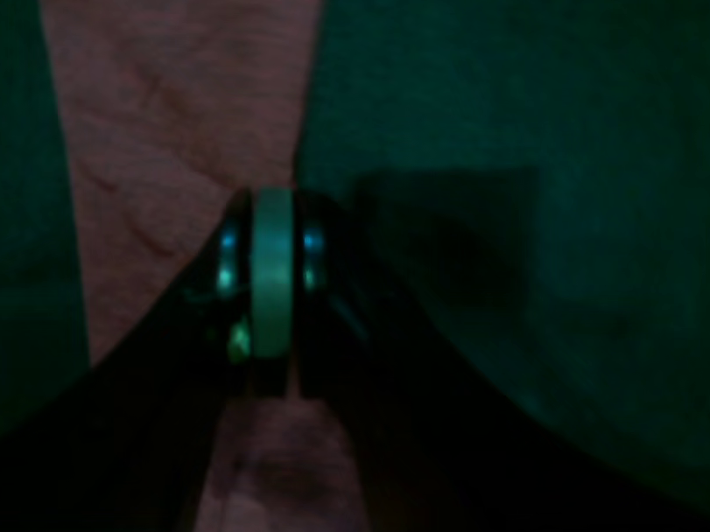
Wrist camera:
Input: Which is more close to camera, the spot at pixel x=310, y=492 or the spot at pixel x=357, y=37?
Output: the spot at pixel x=357, y=37
Input: Need depth of the spot at pixel x=706, y=271 from the camera. Give it in inches.
Output: 4.4 inches
Input: What's the distance to the spot at pixel x=495, y=235 from the camera position, in inches?
Output: 4.5 inches
Input: Estimate the distance from the camera to the spot at pixel x=238, y=128. Give it in inches.
Output: 4.5 inches
Input: From the camera, how far is the spot at pixel x=117, y=78, in inches?
Output: 4.5 inches
Input: At what distance from the camera does the spot at pixel x=403, y=12 appear, in inches?
Output: 4.2 inches
Input: distance between the spot at pixel x=238, y=128 and the spot at pixel x=495, y=235, in inches?
Output: 2.6 inches
